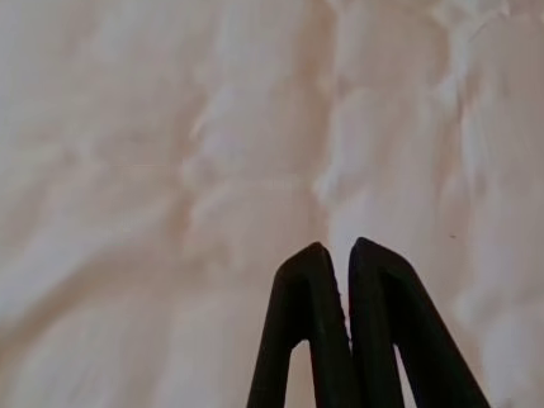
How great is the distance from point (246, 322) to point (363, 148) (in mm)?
114

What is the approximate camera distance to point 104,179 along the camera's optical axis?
0.393 metres

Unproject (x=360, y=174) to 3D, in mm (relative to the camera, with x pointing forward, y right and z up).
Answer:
(401, 43, 14)

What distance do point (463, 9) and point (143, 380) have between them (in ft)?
0.932

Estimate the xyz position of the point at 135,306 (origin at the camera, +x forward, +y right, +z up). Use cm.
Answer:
(35.0, -5.9, -4.4)

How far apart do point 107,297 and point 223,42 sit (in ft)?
0.550

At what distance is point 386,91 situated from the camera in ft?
1.433

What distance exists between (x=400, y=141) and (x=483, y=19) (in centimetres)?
10.8

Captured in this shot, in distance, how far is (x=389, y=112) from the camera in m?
0.428

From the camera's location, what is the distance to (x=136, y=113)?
419 mm

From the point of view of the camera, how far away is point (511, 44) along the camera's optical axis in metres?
0.462

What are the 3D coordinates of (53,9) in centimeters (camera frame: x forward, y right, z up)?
(46.5, -12.0, 10.5)

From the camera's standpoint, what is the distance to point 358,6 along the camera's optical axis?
1.565 feet

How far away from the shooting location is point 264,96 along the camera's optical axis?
1.412 ft

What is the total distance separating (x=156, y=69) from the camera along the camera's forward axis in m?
0.439

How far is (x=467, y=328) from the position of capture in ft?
1.141
